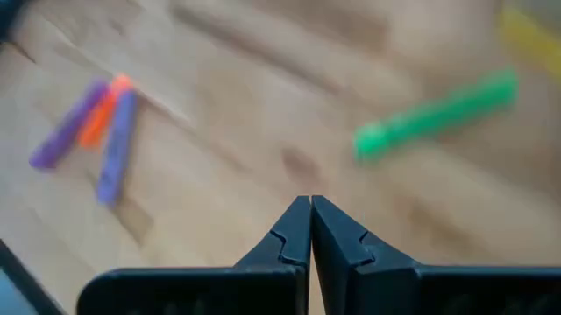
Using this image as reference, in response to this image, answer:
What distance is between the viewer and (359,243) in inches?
2.68

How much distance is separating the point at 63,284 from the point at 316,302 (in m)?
0.260

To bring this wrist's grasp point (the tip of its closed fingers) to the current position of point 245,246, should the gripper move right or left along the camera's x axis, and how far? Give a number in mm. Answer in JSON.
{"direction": "left", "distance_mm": 46}

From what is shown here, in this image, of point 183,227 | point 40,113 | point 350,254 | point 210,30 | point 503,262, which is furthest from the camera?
point 40,113

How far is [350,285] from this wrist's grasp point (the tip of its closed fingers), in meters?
0.049

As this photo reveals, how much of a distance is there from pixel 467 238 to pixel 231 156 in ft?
0.665

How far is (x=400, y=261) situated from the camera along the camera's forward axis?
0.199 feet

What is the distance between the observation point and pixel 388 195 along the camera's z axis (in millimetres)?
226

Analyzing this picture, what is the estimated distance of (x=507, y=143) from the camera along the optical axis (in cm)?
21.1

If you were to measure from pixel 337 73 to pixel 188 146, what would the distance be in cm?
15.8

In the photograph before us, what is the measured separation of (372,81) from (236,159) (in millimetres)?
140

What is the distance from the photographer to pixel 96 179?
300 millimetres

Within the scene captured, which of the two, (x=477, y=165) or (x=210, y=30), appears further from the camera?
(x=210, y=30)

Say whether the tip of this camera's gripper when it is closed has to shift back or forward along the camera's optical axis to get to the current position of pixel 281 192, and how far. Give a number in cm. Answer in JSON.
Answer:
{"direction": "forward", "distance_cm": 13.9}

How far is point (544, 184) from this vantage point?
20.1 cm

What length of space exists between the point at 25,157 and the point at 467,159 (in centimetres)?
46.1

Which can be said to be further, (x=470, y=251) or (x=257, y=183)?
(x=257, y=183)

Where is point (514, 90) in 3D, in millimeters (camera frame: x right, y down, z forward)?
(175, -52, 216)

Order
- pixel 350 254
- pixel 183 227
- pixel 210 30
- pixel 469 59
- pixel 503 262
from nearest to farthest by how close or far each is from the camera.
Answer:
pixel 350 254 → pixel 503 262 → pixel 469 59 → pixel 183 227 → pixel 210 30

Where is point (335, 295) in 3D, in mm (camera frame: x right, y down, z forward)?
(13, 36, 73)

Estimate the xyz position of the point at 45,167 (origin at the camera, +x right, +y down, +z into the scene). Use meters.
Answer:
(-0.272, 0.011, 0.317)

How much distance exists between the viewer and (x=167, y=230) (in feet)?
0.883

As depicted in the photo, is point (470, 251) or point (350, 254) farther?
point (470, 251)

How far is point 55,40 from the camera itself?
1.161 ft

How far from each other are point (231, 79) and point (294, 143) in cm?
9.4

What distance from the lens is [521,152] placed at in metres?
0.208

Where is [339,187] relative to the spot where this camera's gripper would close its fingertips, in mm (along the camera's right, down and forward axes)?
(34, 6, 128)
